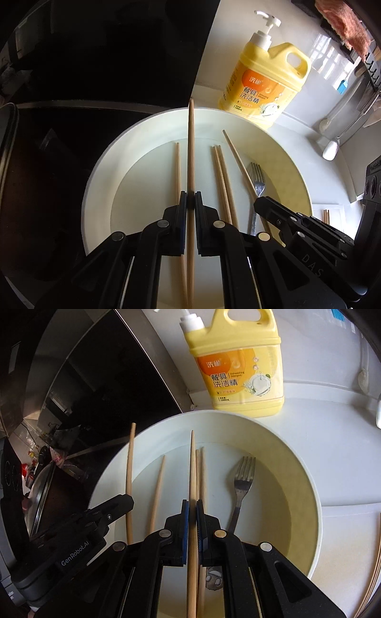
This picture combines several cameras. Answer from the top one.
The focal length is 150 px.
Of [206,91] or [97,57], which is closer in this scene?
[97,57]

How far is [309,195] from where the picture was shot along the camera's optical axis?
16.2cm

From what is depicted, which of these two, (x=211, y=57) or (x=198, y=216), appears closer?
(x=198, y=216)

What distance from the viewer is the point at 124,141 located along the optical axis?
15.0cm

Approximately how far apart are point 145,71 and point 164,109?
8.8cm

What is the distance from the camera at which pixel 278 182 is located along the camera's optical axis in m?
0.216

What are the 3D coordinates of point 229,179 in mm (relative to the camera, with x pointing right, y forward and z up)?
(58, 211, -29)

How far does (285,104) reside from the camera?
0.783ft

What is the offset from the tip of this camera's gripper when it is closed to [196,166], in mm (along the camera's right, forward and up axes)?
(9, 79, 24)

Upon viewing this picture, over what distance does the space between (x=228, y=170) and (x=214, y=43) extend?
9.91 inches

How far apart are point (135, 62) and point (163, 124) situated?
131 mm

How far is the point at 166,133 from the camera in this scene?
201 mm

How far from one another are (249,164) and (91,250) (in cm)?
24.5

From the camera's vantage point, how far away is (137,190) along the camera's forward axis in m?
0.174

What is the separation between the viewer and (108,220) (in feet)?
0.463

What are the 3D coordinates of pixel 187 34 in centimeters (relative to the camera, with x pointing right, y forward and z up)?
(-0.4, 15.5, 18.1)

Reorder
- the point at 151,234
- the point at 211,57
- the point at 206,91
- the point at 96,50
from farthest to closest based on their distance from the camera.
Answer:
the point at 206,91 → the point at 211,57 → the point at 96,50 → the point at 151,234

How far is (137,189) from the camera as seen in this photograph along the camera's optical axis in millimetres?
174

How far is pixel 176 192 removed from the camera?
0.605ft

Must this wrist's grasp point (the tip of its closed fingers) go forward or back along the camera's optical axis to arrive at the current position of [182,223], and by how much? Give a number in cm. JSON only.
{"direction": "back", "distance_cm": 4.8}

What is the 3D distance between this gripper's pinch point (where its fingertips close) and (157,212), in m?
0.062

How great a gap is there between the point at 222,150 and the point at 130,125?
17.2cm

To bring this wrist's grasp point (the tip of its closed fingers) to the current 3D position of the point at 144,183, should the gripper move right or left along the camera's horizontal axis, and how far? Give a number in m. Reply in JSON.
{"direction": "left", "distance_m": 0.059}

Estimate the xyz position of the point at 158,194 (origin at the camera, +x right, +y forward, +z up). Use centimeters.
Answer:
(-4.0, 17.8, -4.5)

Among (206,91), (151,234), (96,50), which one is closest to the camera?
(151,234)

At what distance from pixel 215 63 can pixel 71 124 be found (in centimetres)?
33.6

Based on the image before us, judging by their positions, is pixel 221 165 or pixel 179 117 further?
pixel 221 165
